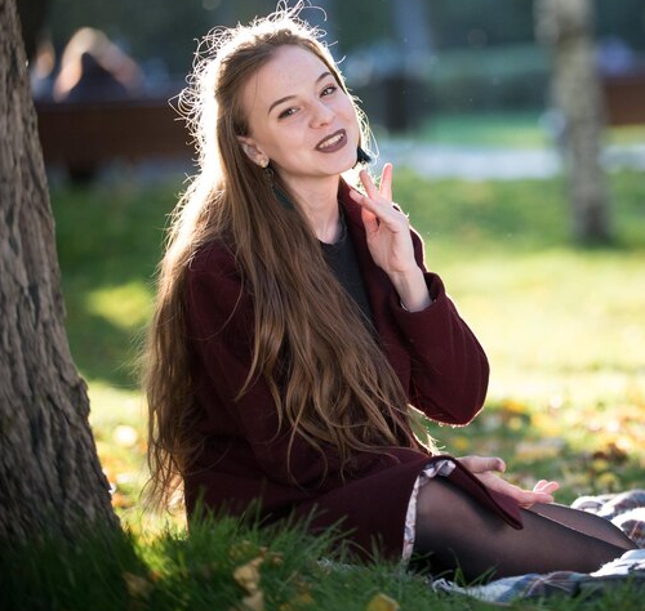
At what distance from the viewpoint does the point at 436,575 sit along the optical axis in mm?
3652

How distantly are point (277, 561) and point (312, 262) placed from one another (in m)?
0.99

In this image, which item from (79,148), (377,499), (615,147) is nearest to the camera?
(377,499)

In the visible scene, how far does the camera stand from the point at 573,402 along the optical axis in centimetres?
711

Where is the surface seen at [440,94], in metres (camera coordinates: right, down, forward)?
(3.56, -6.36, 41.16)

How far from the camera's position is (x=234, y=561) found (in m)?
3.21

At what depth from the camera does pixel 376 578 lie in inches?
133

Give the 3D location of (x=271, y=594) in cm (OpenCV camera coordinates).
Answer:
(-12, 66, 315)

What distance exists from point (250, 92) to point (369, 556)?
4.68 ft

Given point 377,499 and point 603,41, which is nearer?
point 377,499

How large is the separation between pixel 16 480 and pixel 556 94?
482 inches

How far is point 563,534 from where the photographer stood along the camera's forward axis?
3835 millimetres

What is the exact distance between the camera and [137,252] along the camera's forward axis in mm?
14301

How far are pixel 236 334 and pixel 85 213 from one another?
11991mm

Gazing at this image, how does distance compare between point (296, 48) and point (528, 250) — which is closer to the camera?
point (296, 48)

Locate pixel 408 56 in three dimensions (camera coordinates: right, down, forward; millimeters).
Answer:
(3472, -10101, 55223)

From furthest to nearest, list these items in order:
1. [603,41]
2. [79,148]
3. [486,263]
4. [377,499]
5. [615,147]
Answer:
1. [603,41]
2. [615,147]
3. [79,148]
4. [486,263]
5. [377,499]

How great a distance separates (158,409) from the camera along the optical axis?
3.96 metres

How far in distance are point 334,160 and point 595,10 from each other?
53.5 meters

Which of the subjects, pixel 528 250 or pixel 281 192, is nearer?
pixel 281 192

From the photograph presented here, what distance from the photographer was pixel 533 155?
74.1 ft

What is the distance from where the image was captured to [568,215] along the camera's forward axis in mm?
15632

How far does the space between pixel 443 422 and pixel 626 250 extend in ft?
33.1
